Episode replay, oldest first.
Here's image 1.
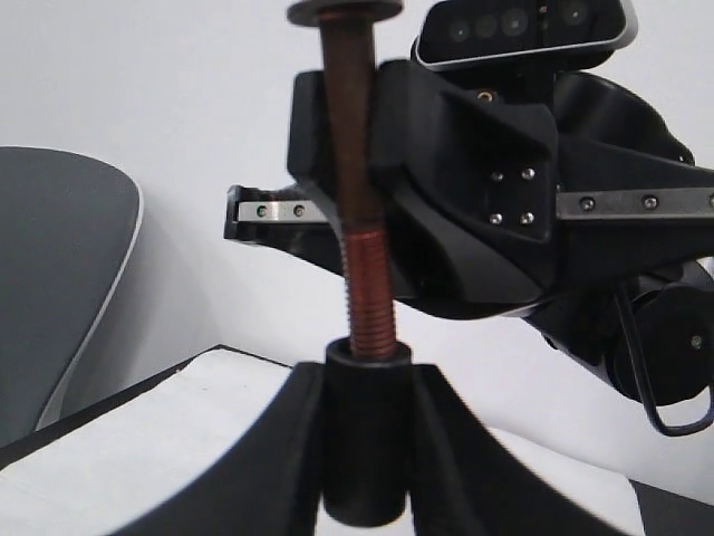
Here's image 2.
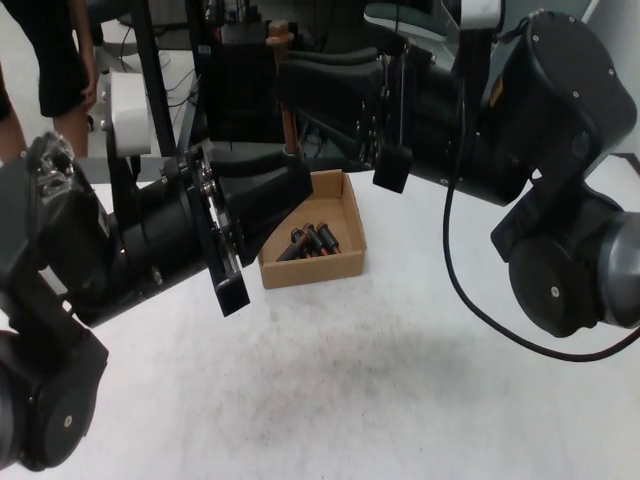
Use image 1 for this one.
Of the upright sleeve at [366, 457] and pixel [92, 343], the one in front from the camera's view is the upright sleeve at [366, 457].
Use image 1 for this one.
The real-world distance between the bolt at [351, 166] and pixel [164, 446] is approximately 56.8 centimetres.
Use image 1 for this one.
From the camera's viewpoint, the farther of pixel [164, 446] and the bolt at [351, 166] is pixel [164, 446].
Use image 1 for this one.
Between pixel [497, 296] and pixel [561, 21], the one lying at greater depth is pixel [561, 21].
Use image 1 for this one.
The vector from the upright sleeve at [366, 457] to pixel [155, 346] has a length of 87.2 centimetres.
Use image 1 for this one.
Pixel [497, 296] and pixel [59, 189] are 84.7 centimetres apart.
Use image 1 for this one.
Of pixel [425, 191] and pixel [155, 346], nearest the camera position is pixel [425, 191].
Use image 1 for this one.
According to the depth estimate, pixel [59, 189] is 83.4 centimetres from the camera.
